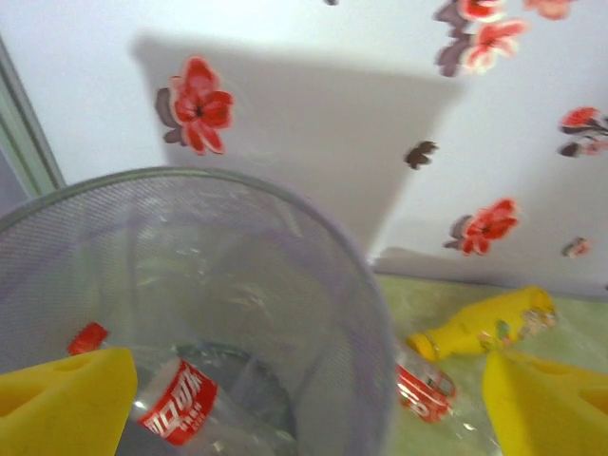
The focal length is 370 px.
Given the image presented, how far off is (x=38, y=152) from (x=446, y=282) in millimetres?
605

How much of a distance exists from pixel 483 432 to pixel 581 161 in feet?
1.16

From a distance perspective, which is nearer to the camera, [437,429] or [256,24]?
[256,24]

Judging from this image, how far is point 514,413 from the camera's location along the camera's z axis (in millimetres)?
79

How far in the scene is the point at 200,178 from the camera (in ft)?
0.94

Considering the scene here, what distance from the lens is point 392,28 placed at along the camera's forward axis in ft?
1.15

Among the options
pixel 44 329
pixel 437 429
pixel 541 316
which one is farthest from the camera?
pixel 541 316

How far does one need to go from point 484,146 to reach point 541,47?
115 millimetres

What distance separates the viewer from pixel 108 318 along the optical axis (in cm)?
33.6

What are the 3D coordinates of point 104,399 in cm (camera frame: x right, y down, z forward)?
(-4.5, 3.9, 8.3)

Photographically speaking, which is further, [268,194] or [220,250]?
[220,250]

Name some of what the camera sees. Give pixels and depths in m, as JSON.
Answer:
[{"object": "yellow bottle", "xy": [484, 328], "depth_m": 0.485}, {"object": "wall", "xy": [285, 123], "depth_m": 0.429}, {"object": "bin", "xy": [285, 285], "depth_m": 0.332}]

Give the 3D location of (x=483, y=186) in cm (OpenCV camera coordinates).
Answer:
(23.4, -5.4, 48.6)

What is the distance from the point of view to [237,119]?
42.6 cm

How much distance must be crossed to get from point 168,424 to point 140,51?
0.35 metres

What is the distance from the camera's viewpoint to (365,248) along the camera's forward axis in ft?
1.91

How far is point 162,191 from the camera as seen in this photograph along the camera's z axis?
288 millimetres

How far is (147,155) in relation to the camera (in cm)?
46.6
